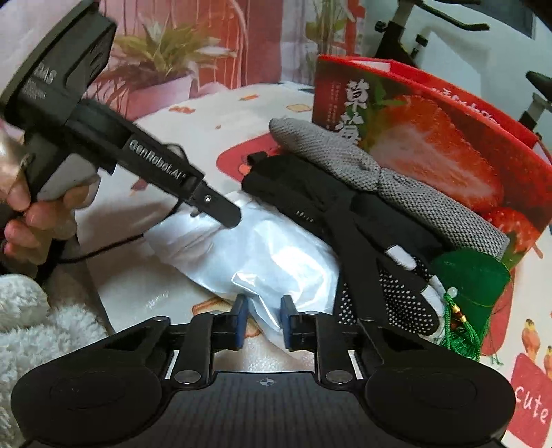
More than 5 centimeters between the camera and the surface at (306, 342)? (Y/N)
Y

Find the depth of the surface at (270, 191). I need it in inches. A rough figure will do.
The camera is 9 inches from the surface at (270, 191).

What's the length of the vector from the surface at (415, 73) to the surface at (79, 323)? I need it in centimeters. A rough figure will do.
I get 57 centimeters.

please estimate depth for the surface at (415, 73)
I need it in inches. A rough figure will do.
About 13 inches.

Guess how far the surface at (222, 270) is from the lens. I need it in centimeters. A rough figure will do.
Looks like 18 centimeters.

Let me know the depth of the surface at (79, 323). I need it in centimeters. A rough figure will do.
Roughly 16 centimeters from the viewpoint.

